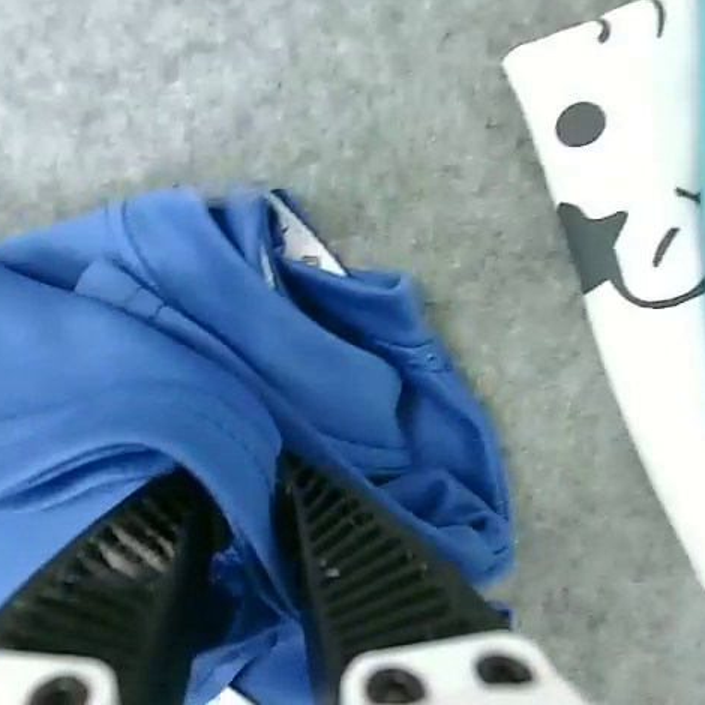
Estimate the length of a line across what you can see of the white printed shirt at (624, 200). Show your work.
Physical size ≈ 12.4 cm
Edge pixels: (598, 18), (672, 527)
Apparent size = sqrt((672 - 598)^2 + (527 - 18)^2) = 514 px
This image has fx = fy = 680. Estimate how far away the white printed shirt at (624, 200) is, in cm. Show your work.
Distance = focal length * physical size / apparent size = 680 * 12.4 / 514 = 16.4 cm
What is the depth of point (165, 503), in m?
0.109
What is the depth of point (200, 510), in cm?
11.1
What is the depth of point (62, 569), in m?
0.092
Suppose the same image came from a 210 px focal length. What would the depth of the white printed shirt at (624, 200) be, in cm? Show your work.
Distance = focal length * physical size / apparent size = 210 * 12.4 / 514 = 5.1 cm
